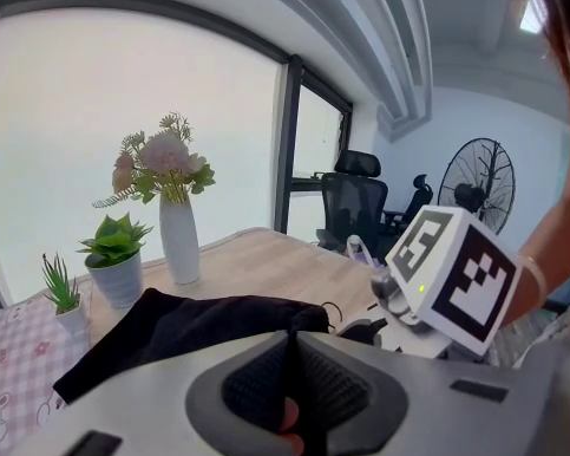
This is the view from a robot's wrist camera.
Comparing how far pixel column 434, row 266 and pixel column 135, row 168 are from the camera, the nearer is pixel column 434, row 266.
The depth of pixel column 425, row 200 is 189.9 centimeters.
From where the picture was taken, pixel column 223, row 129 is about 91.1 centimeters away.
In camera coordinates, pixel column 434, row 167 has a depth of 199.1 centimeters.
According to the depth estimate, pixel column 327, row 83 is 130.8 centimeters from the camera.
